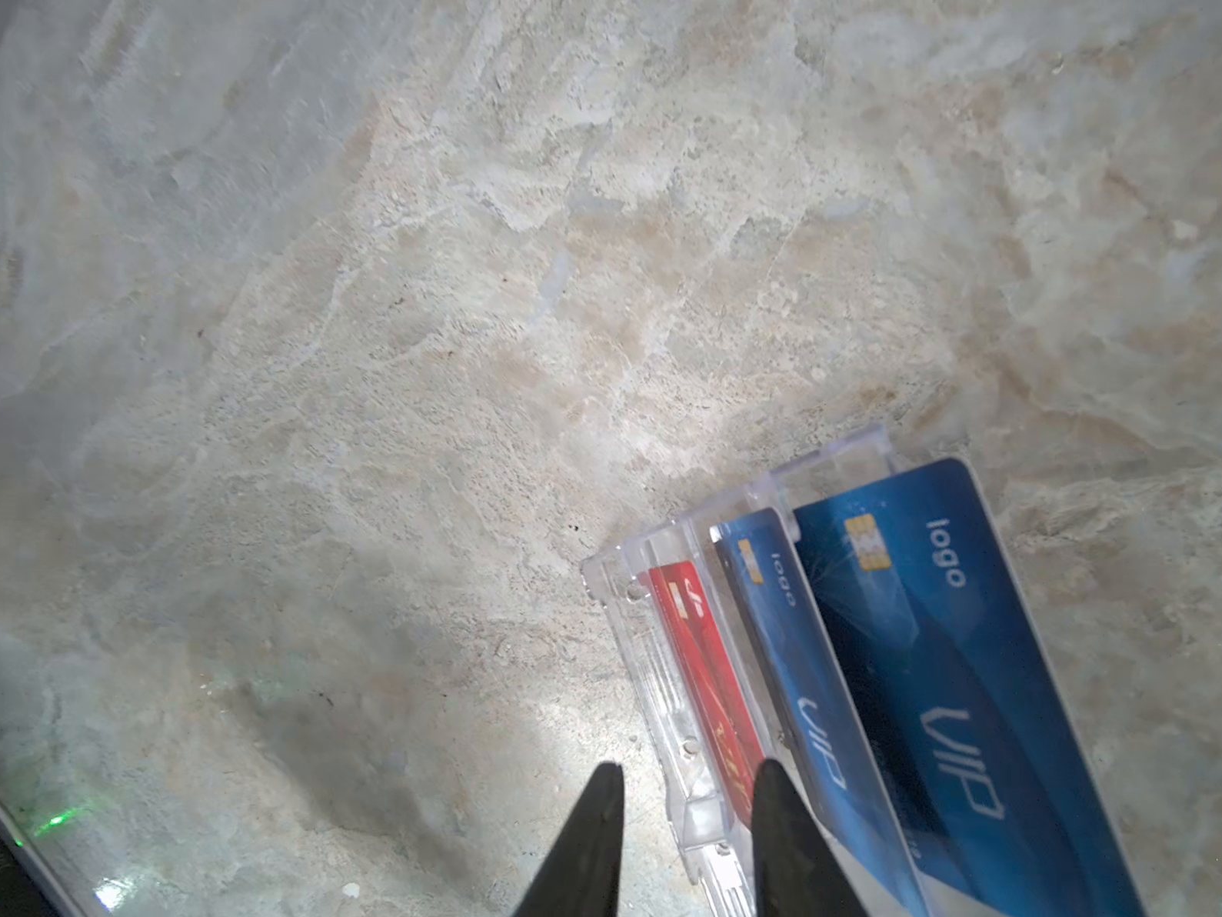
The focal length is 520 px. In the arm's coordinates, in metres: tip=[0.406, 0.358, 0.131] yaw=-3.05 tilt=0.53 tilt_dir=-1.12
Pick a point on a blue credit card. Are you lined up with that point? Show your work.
Blue credit card: pixel (927, 623)
Spot straight below the gripper: (730, 642)
Gap right in the image: about 0.047 m
Gap up in the image: about 0.028 m
Image right, in the arm's axes = (cos(yaw), sin(yaw)) = (cos(-3.05), sin(-3.05)) = (-0.996, -0.091)
Image up, in the arm's axes = (-sin(yaw), cos(yaw)) = (0.091, -0.996)
Move = gap right * image right + gap up * image up = 0.047 * (-0.996, -0.091) + 0.028 * (0.091, -0.996) = (-0.044, -0.032) m
Target = tip + move = (0.406, 0.358) + (-0.044, -0.032) = (0.362, 0.326) m
Distance to move = sqrt((-0.044)^2 + (-0.032)^2) = 0.054 m
Lined up (within 0.02 m)? 0.054 >= 0.02, so no
